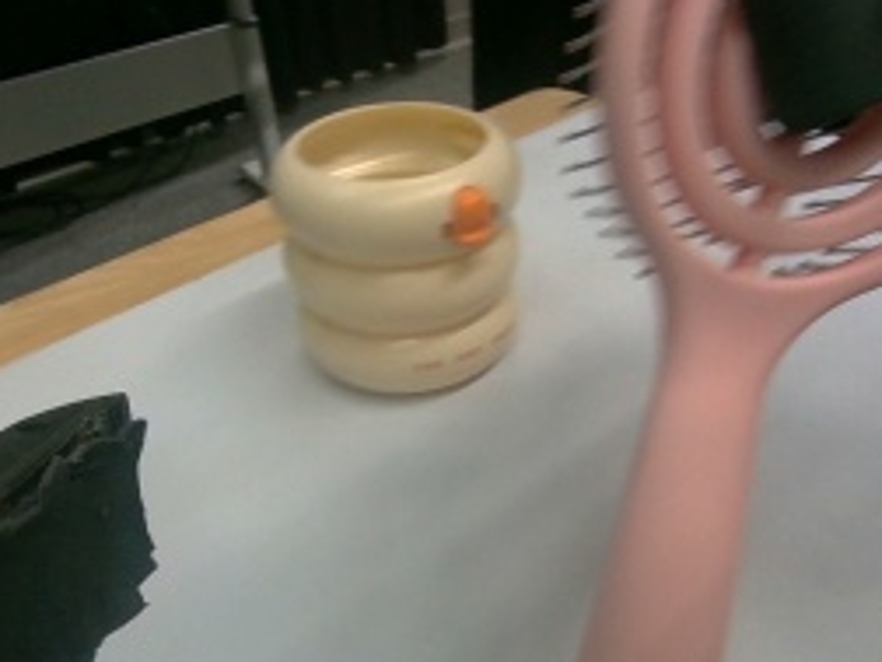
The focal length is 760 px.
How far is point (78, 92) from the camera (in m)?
1.555
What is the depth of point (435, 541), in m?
0.276
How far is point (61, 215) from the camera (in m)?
1.851
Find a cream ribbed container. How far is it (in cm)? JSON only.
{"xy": [390, 267], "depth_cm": 29.4}
